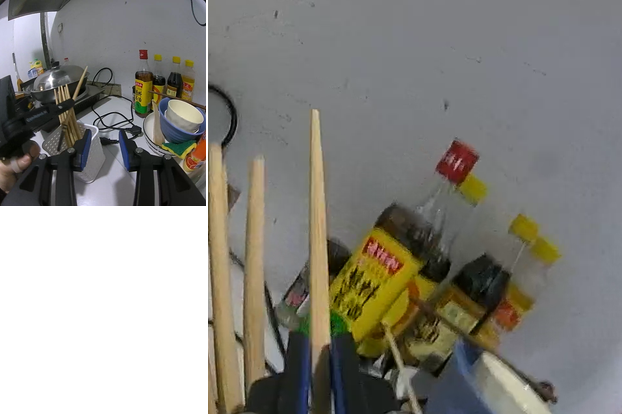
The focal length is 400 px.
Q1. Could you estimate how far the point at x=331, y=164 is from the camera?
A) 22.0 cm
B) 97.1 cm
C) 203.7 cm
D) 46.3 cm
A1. D)

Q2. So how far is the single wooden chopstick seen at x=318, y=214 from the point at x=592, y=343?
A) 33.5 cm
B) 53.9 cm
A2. B)

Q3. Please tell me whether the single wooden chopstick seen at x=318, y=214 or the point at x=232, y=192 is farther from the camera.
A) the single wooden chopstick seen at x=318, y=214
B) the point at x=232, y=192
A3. B)

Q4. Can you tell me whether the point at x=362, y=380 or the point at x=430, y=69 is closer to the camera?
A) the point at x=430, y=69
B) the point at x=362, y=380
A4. B)

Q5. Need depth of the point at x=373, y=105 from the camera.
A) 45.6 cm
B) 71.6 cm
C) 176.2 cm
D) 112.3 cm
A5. A)

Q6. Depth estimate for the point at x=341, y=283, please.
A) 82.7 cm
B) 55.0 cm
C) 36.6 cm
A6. C)

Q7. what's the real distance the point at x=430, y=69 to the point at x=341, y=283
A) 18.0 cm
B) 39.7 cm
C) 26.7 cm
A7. C)

